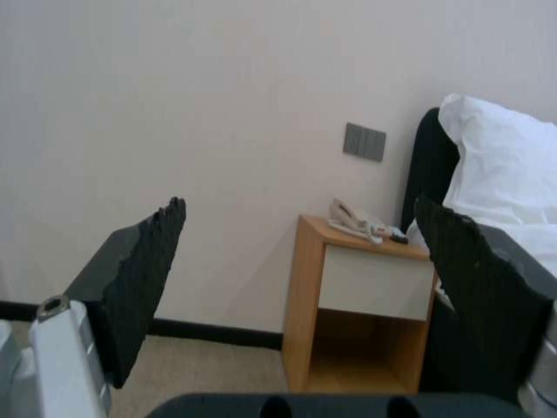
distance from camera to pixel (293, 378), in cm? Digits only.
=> 90.6
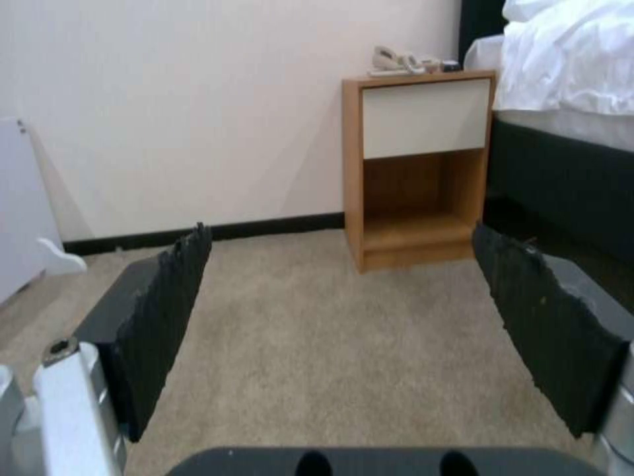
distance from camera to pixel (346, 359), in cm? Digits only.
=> 70.8
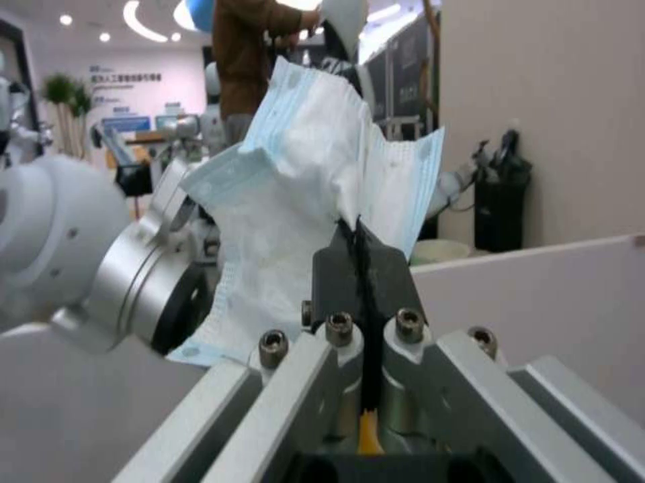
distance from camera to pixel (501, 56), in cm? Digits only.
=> 132.9
